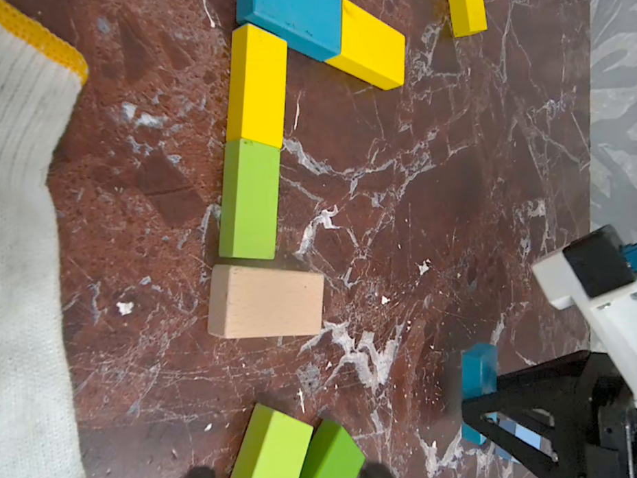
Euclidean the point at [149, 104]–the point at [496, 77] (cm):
34.7
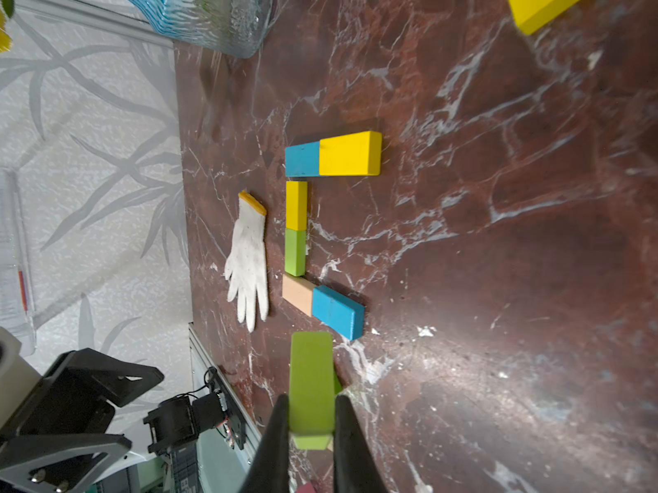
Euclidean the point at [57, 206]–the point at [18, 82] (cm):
23.6
